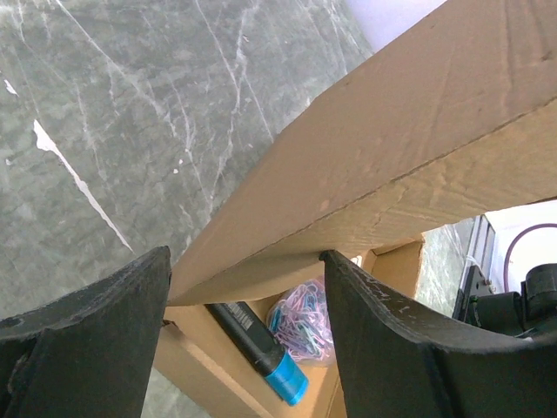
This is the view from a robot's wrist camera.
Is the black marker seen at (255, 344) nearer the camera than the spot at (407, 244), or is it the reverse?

The black marker seen at (255, 344)

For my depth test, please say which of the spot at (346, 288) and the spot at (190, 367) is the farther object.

The spot at (190, 367)

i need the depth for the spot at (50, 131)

About 9.1 inches

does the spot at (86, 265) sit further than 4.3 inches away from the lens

Yes

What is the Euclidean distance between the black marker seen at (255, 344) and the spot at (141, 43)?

About 10.1 inches

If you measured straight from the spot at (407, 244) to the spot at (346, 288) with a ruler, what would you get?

About 13.0 inches

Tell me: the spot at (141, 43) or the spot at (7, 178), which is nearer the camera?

The spot at (7, 178)

